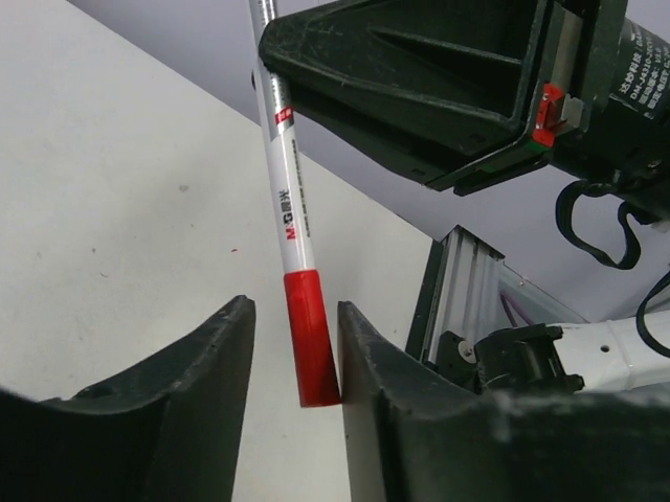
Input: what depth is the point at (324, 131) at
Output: 65.8 centimetres.
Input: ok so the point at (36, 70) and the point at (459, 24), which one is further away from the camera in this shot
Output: The point at (36, 70).
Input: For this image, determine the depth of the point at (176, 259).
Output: 45.7 centimetres.
